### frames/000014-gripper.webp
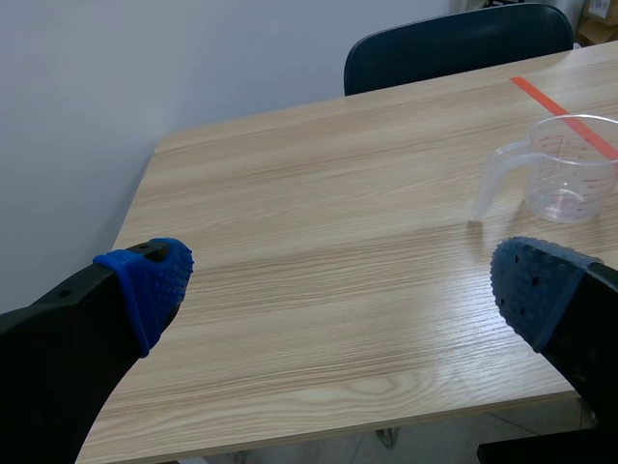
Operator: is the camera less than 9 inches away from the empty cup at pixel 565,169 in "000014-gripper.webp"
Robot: No
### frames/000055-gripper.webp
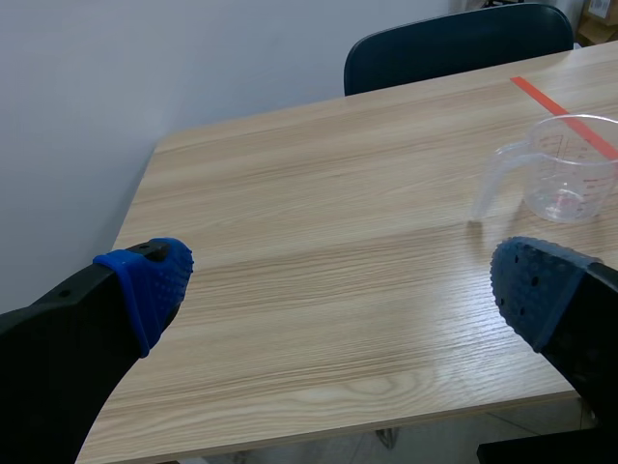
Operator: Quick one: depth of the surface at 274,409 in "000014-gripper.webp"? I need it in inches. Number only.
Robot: 12.4
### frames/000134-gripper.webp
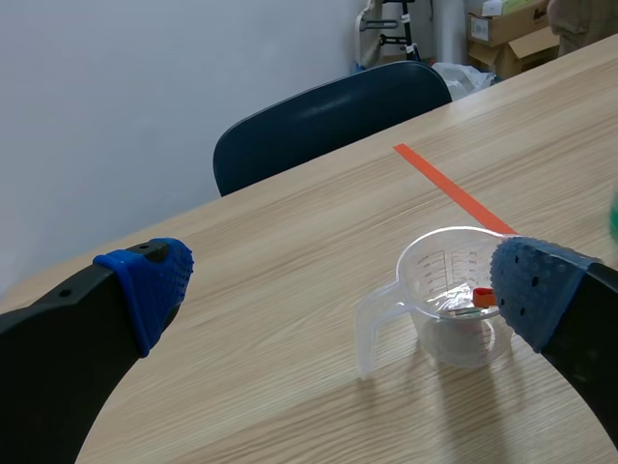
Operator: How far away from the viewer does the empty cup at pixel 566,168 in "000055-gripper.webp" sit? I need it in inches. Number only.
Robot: 13.7
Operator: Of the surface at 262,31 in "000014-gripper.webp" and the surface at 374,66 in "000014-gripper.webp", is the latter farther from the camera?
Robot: No
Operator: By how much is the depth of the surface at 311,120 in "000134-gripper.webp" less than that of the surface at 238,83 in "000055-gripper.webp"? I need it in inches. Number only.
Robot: 7.4
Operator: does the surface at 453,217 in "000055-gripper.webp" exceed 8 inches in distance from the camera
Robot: Yes
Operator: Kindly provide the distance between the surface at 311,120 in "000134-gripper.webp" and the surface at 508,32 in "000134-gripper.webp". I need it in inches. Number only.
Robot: 78.2
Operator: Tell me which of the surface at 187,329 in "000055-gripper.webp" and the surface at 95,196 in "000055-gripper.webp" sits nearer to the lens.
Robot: surface at 187,329 in "000055-gripper.webp"
